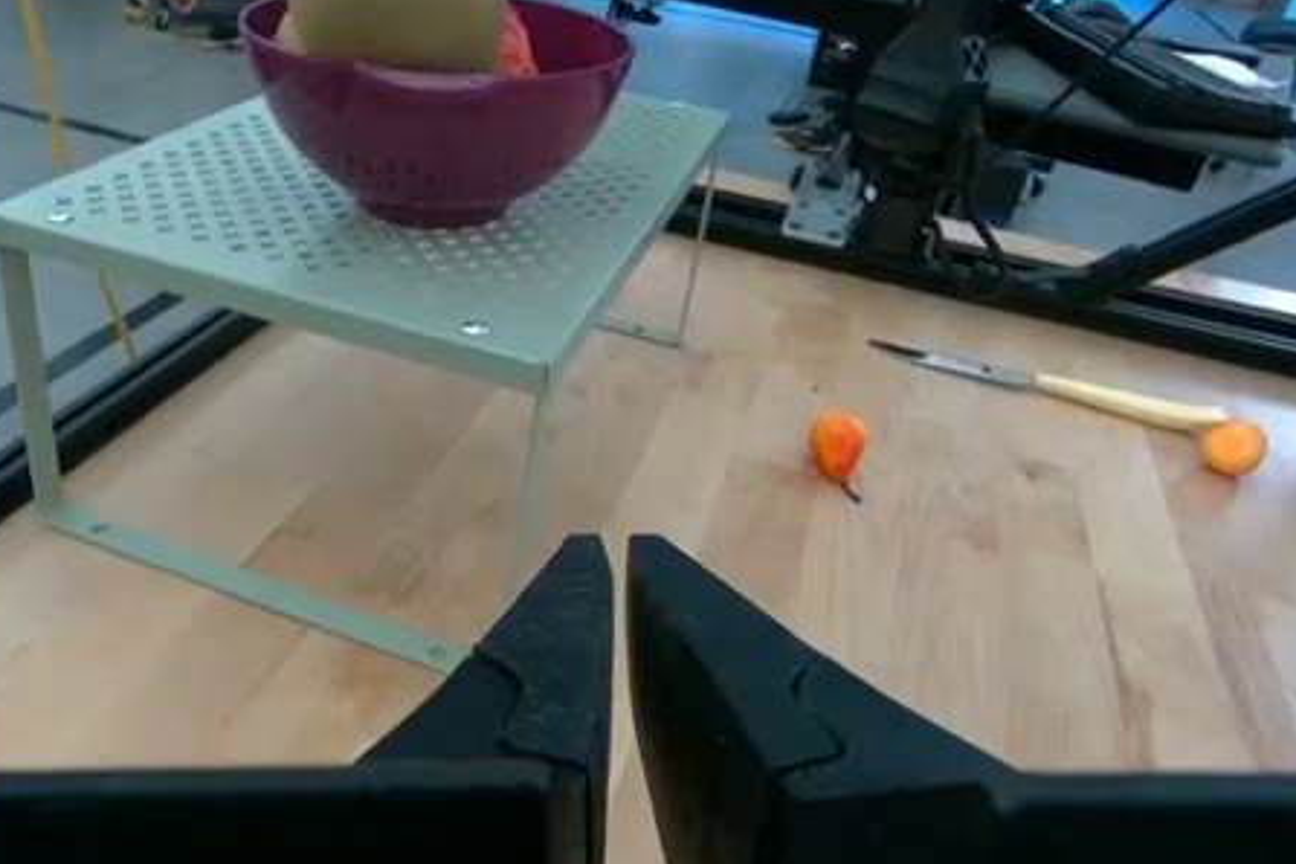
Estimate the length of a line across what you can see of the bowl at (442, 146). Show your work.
True size ≈ 11.8 cm
Edge pixels: (272, 112), (603, 115)
Size in the image = √((603 - 272)² + (115 - 112)²) = 331 px
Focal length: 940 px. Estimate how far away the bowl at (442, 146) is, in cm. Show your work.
Depth = focal length × true size / size in the image = 940 × 11.8 / 331 = 33.5 cm
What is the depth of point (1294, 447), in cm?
58.2
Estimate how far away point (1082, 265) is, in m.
0.76
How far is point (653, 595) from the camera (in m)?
0.09
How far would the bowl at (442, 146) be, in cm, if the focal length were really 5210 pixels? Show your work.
Depth = focal length × true size / size in the image = 5210 × 11.8 / 331 = 185.7 cm
